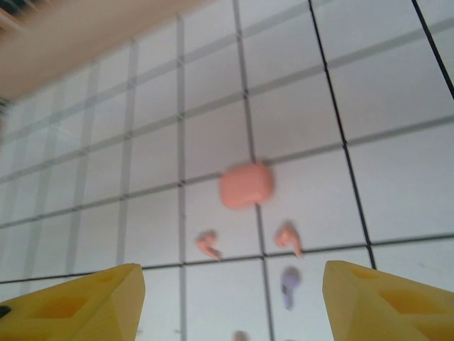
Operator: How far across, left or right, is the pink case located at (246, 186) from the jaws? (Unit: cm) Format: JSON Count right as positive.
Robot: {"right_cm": 2}
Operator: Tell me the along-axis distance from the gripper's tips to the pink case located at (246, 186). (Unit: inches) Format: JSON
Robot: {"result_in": 8}
